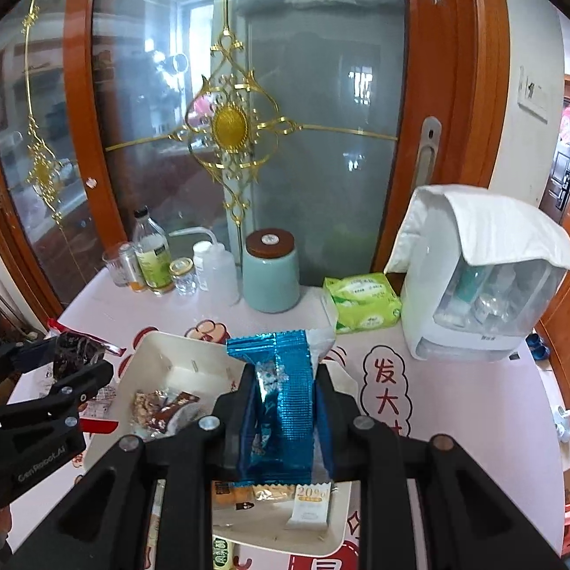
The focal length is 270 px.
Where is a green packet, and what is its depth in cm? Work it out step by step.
Position in the image: (360, 301)
Edges: (360, 275), (365, 330)
Apparent size = sqrt((365 - 360)**2 + (330 - 275)**2) = 55 px
Physical size ~ 10.1 cm
Depth = focal length * physical size / apparent size = 270 * 10.1 / 55 = 49.6 cm
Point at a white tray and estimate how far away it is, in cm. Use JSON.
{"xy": [197, 367], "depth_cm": 41.3}
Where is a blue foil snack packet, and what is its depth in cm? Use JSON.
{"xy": [277, 442], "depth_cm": 9.8}
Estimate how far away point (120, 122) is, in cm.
39.1
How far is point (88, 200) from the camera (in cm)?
49.8
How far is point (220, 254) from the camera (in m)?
0.472
